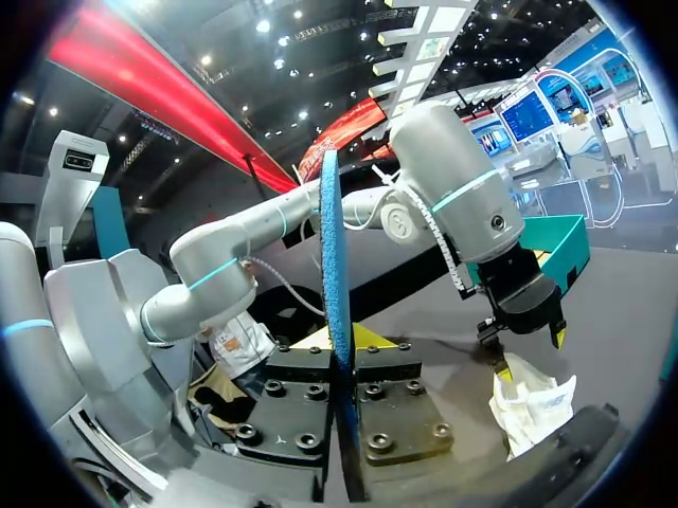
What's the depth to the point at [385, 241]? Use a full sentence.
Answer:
The camera sees the point at [385, 241] at a depth of 105.8 inches.
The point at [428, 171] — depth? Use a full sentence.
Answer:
The z-distance from the camera to the point at [428, 171] is 8.7 inches.
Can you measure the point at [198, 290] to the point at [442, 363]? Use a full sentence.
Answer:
A straight line from the point at [198, 290] to the point at [442, 363] would be 22.6 inches long.
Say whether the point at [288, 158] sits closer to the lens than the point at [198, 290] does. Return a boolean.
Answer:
False
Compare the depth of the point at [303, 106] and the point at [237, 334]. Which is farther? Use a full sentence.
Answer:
Of the point at [303, 106] and the point at [237, 334], the one sitting further away is the point at [303, 106].
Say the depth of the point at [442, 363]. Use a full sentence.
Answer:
The image puts the point at [442, 363] at a depth of 18.7 inches.
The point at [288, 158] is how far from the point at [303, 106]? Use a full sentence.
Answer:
Measured point to point, the point at [303, 106] and the point at [288, 158] are 73.3 inches apart.
